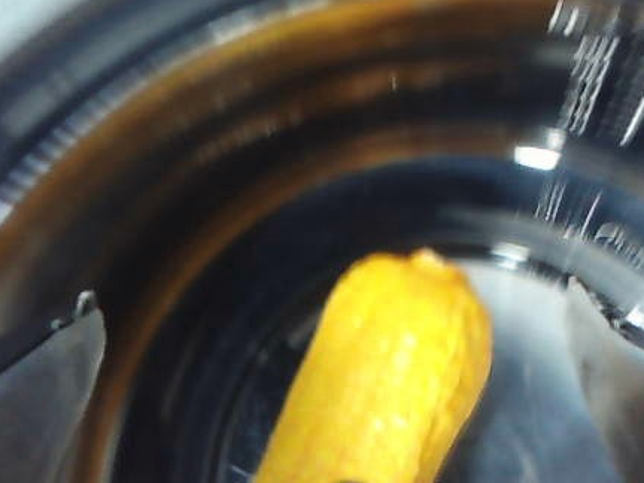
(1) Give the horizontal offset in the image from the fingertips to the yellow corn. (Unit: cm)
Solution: right 1.2 cm
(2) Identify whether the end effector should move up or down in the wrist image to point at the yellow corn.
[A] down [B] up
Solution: A
